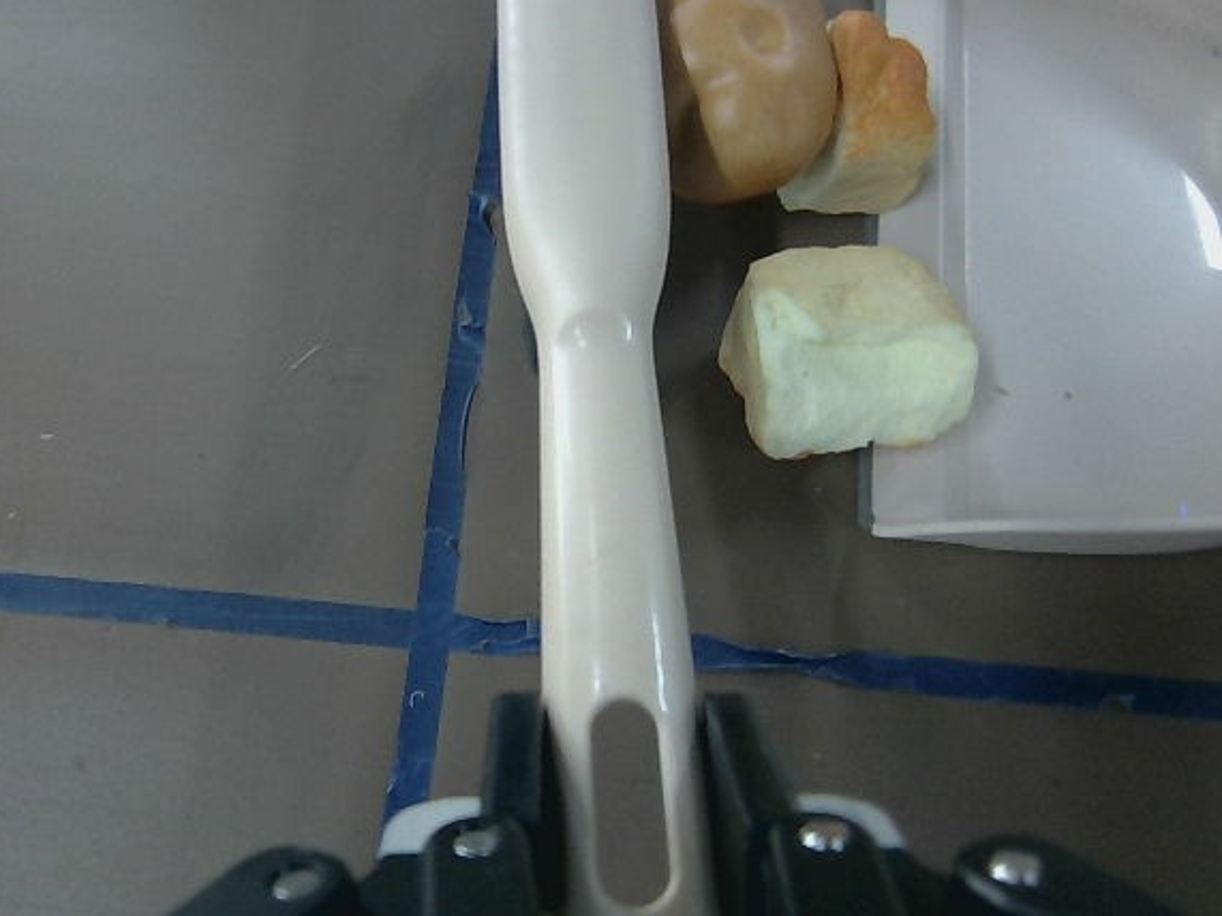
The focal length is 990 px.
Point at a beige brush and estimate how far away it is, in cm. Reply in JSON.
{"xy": [591, 426], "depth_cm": 17.1}
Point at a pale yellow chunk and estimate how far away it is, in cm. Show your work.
Position in the image: (848, 347)
Edge pixels: (719, 361), (975, 336)
Span in pixels = sqrt((975 - 719)^2 + (361 - 336)^2) = 257 px
Actual span ≈ 6.5 cm
Distance = focal length * actual span / span in pixels = 990 * 6.5 / 257 = 25.0 cm
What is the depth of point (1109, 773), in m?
0.25
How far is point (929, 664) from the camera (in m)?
0.26
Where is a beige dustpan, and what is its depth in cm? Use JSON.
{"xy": [1073, 210], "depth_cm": 30.9}
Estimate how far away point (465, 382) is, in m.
0.28
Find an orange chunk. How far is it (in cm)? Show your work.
Position in the image: (878, 103)
Edge pixels: (843, 214), (896, 37)
Span in pixels = sqrt((896 - 843)^2 + (214 - 37)^2) = 185 px
Actual span ≈ 5.1 cm
Distance = focal length * actual span / span in pixels = 990 * 5.1 / 185 = 27.3 cm
